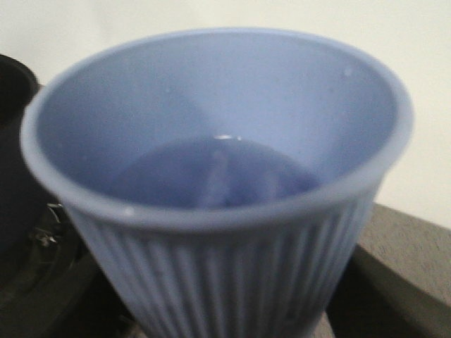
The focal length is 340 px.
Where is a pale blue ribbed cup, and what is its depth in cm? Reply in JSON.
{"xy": [254, 270], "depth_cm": 6.0}
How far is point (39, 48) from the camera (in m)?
0.508
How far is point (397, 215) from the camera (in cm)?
39.3
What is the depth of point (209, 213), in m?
0.052
